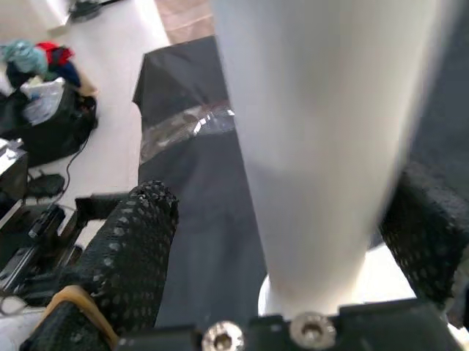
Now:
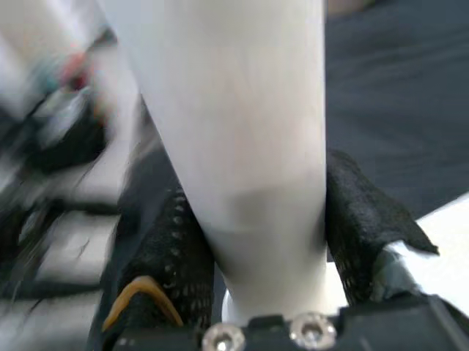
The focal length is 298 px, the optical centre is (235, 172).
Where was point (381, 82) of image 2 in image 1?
hidden
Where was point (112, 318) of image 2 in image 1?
on the gripper
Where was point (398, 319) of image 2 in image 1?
on the gripper
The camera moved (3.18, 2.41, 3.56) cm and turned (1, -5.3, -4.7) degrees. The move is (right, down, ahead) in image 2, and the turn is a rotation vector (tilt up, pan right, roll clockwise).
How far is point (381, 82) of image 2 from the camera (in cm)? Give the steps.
Same point in image 1: hidden, so can't triangulate
Depth ≈ 34.0 cm
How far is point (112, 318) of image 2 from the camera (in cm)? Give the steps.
Same point in image 1: it moves with the camera, so can't triangulate
Depth ≈ 5.8 cm
